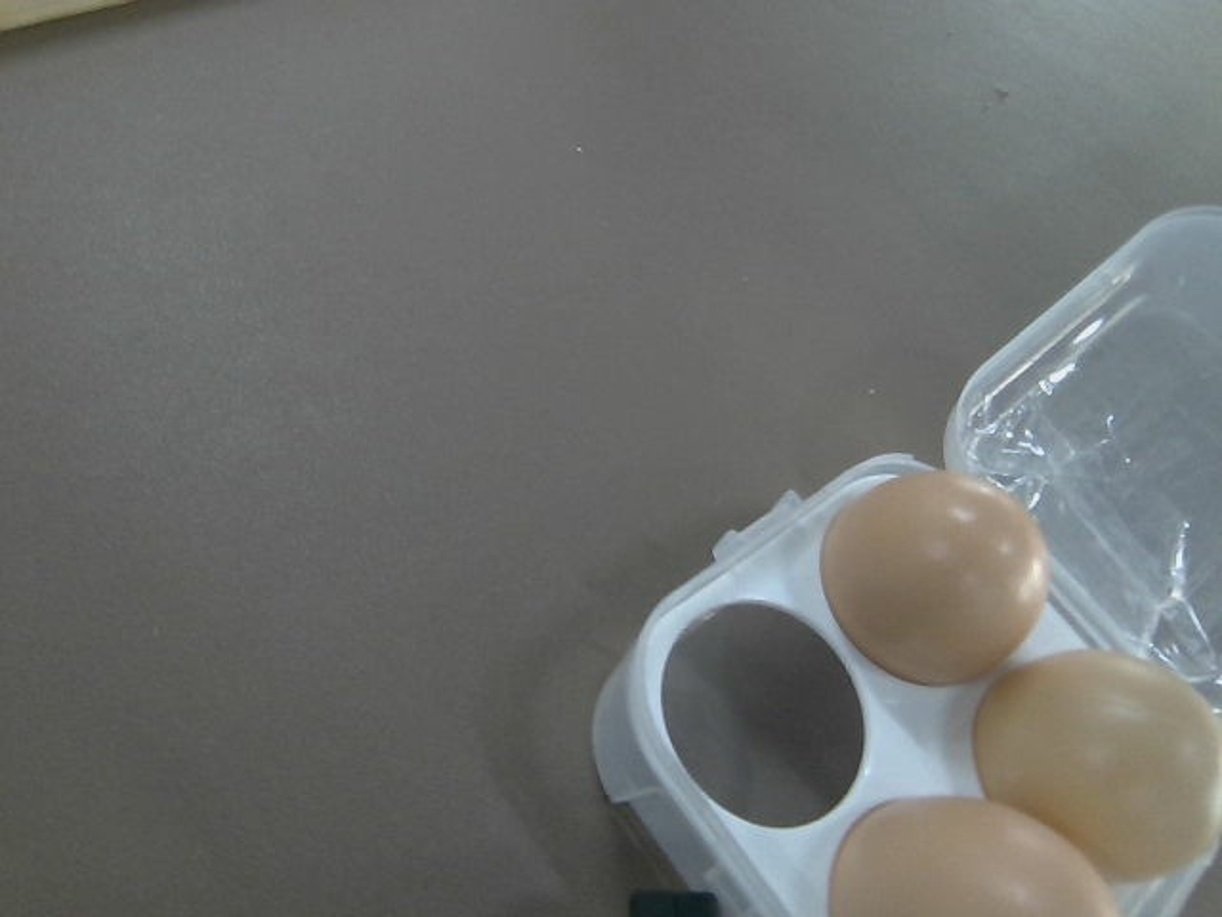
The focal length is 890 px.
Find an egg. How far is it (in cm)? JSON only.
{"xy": [936, 558], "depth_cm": 16.3}
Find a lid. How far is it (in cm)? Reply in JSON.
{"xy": [1093, 415], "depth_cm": 28.5}
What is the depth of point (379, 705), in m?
0.176
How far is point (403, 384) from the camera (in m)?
0.214
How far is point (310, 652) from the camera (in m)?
0.177
